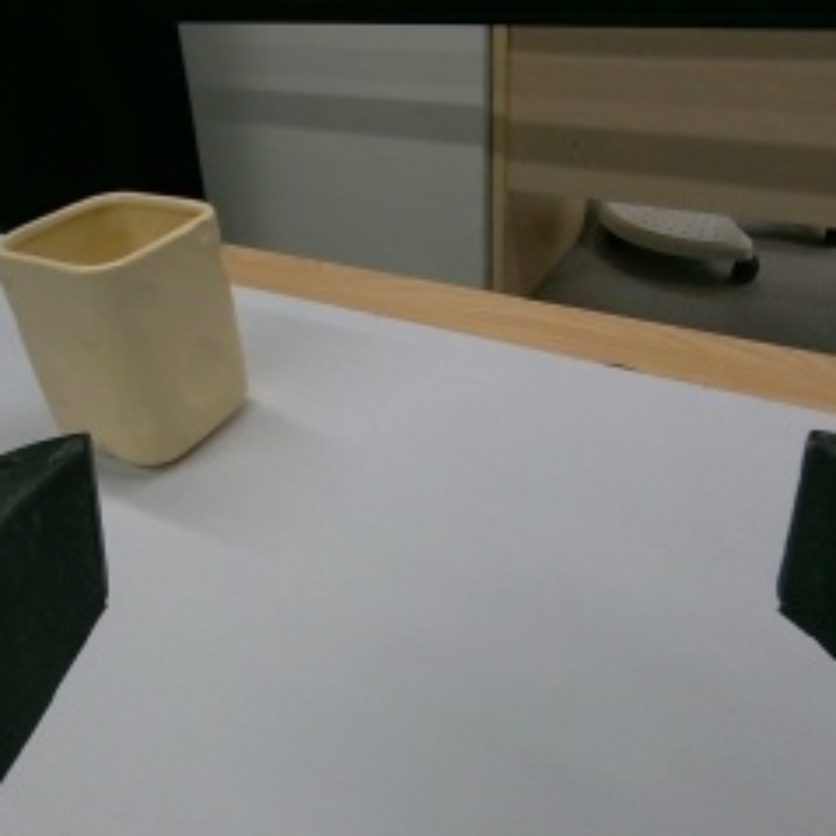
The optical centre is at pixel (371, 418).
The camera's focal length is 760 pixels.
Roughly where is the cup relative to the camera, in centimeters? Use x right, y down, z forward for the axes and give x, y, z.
[-10.4, -6.0, 30.2]
